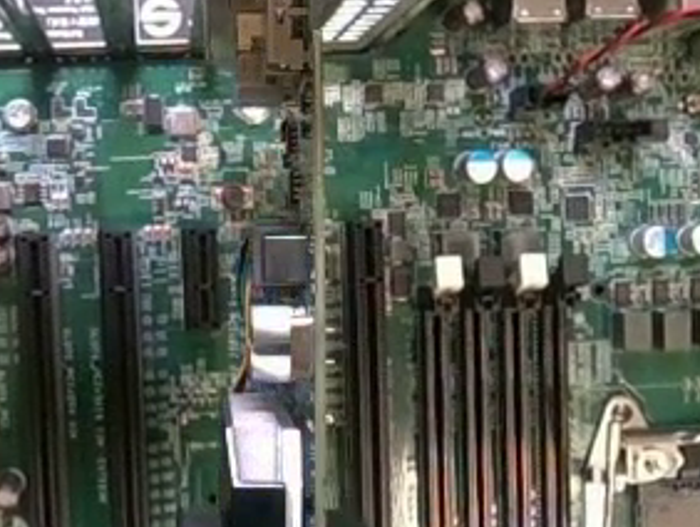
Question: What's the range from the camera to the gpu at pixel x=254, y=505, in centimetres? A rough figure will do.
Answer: 14 centimetres

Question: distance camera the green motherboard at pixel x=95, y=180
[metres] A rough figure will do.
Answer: 0.24 metres

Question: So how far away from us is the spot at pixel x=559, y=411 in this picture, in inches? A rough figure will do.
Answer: 10 inches

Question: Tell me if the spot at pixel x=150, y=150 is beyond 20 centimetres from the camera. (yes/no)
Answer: Yes

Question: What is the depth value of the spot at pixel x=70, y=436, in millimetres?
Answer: 240 millimetres

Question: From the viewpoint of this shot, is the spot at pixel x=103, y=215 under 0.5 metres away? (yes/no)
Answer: Yes

